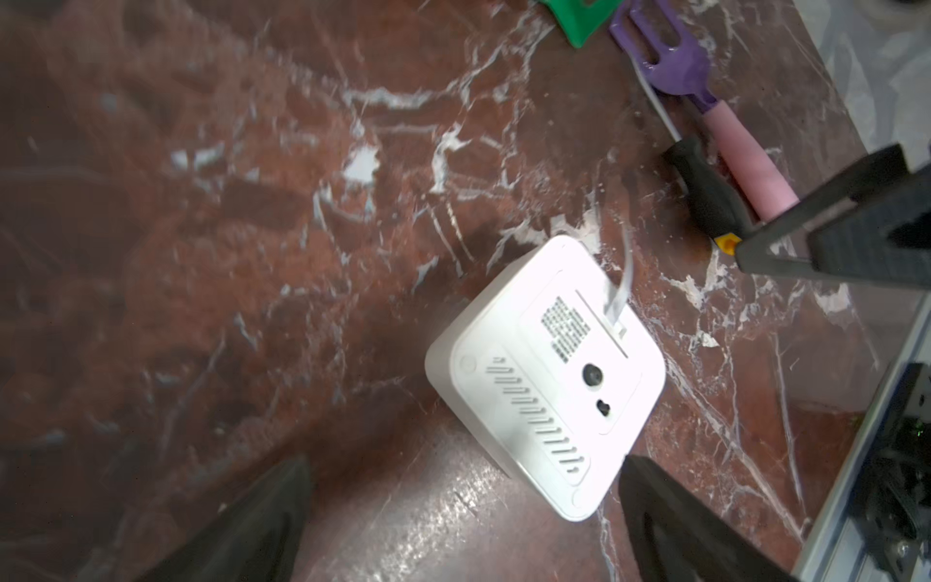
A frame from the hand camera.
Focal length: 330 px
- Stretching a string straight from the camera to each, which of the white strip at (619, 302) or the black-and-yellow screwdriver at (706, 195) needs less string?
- The white strip.
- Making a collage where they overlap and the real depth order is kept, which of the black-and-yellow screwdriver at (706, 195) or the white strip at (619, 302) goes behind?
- The black-and-yellow screwdriver.
